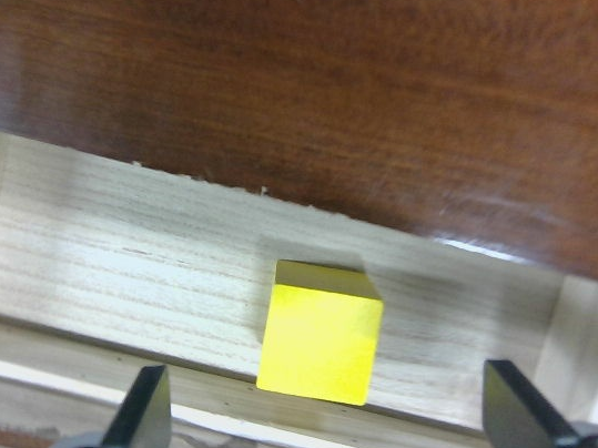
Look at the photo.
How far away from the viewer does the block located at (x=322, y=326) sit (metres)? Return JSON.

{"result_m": 0.239}

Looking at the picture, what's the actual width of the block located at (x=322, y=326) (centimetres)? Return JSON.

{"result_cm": 5.2}

